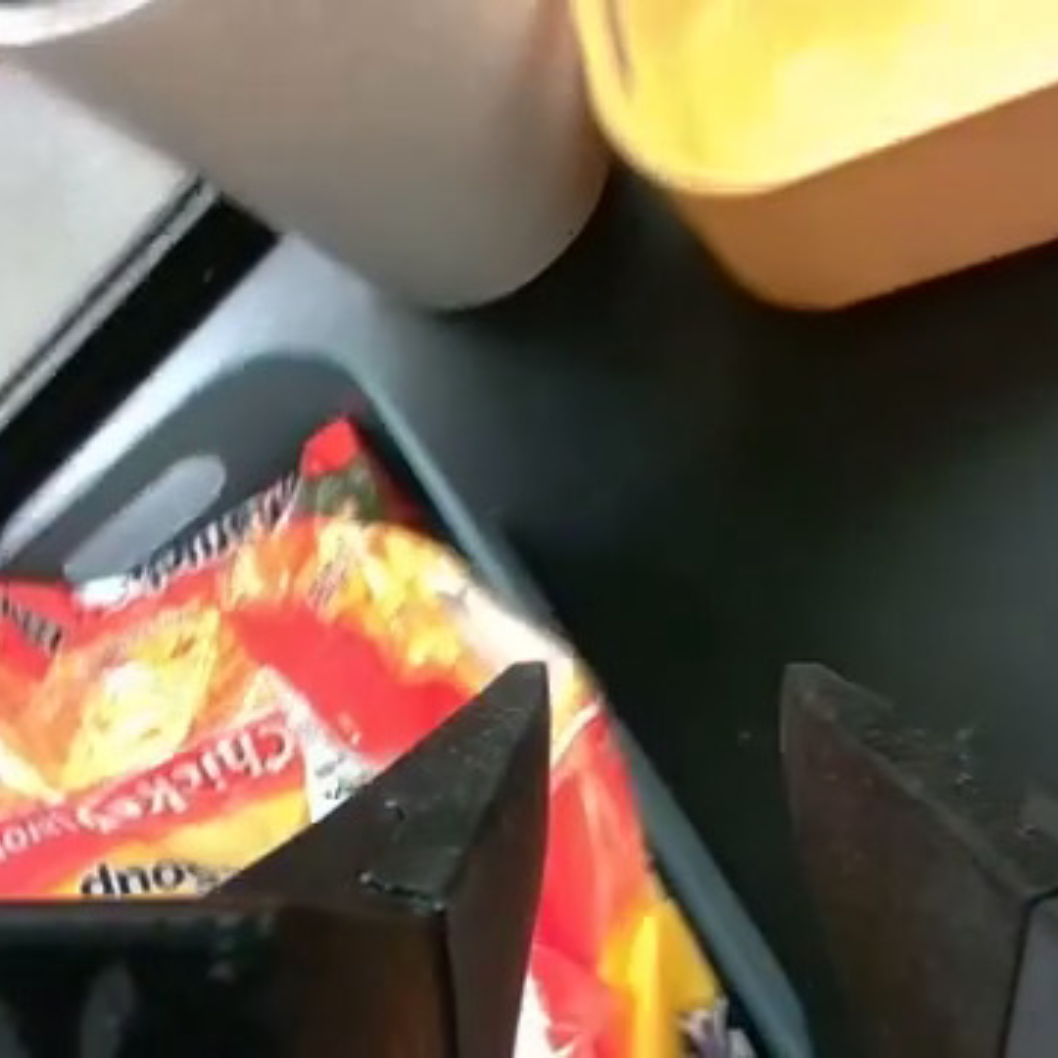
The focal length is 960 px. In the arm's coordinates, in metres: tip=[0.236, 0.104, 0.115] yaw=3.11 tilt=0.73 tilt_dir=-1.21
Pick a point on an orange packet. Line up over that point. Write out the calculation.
Orange packet: at (192, 706)
Where the gripper would land: (799, 776)
Gap right in the picture ~ -0.101 m
Gap up in the picture ~ 0.009 m
Picture right, in the arm's axes = (cos(yaw), sin(yaw)) = (cos(3.11), sin(3.11)) = (-1.000, 0.032)
Picture up, in the arm's axes = (-sin(yaw), cos(yaw)) = (-0.032, -1.000)
Move = gap right * picture right + gap up * picture up = -0.101 * (-1.000, 0.032) + 0.009 * (-0.032, -1.000) = (0.101, -0.012) m
New position = tip + move = (0.236, 0.104) + (0.101, -0.012) = (0.337, 0.092) m
Distance to move = sqrt(0.101**2 + (-0.012)**2) = 0.102 m
Lined up already (within 0.02 m)? 0.102 >= 0.02, so no
